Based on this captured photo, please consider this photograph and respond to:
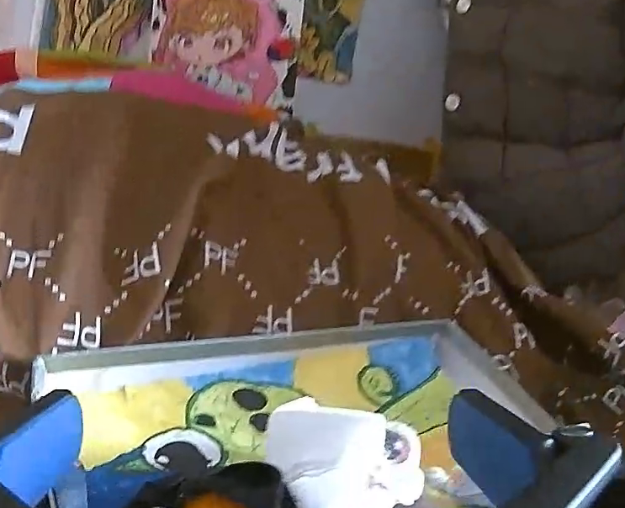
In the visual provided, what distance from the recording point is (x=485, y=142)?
2.642ft

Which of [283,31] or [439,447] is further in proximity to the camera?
[283,31]

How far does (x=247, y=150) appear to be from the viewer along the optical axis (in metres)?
0.609

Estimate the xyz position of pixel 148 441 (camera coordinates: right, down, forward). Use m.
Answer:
(-0.106, 0.123, 0.391)

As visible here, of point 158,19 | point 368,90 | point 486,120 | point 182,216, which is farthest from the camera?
point 368,90

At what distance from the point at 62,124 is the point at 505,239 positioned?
497 mm

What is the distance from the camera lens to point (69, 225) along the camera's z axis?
0.484m

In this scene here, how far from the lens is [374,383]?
0.497 meters

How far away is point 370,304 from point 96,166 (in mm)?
273

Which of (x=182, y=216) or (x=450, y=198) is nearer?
(x=182, y=216)

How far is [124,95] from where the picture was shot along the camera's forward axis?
2.011 ft

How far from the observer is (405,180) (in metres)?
0.703

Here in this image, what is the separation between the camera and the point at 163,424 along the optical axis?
40.6cm

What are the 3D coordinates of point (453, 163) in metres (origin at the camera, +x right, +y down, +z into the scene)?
(0.191, -0.121, 0.828)

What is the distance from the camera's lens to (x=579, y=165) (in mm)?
712

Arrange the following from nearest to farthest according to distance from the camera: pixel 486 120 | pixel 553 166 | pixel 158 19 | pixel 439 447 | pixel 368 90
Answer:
pixel 439 447, pixel 553 166, pixel 486 120, pixel 158 19, pixel 368 90

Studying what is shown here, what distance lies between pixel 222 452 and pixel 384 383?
157mm

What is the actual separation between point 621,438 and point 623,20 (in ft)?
1.681

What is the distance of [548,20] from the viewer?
0.732 m

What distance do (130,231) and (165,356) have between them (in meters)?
0.121

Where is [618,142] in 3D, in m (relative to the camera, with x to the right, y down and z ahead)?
(0.373, -0.133, 0.692)

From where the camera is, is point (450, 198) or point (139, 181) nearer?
point (139, 181)

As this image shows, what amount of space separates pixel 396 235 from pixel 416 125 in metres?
0.575
